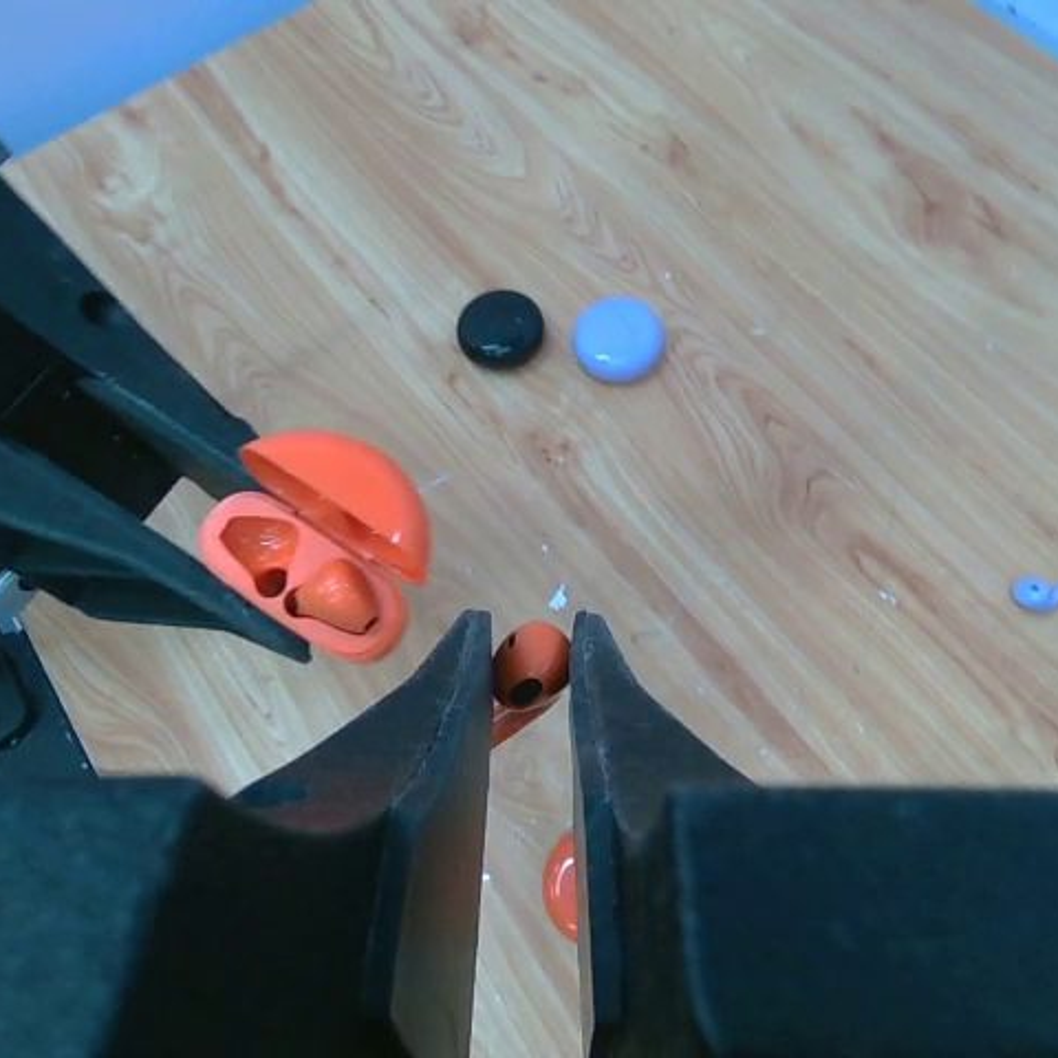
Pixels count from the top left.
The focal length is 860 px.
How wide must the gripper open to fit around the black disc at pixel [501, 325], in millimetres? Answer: 48 millimetres.
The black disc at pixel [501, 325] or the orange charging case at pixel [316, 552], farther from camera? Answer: The black disc.
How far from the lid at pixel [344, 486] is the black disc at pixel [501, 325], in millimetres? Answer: 317 millimetres.
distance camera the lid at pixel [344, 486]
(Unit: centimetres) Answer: 17.2 centimetres.
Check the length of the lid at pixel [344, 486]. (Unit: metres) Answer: 0.041 metres.
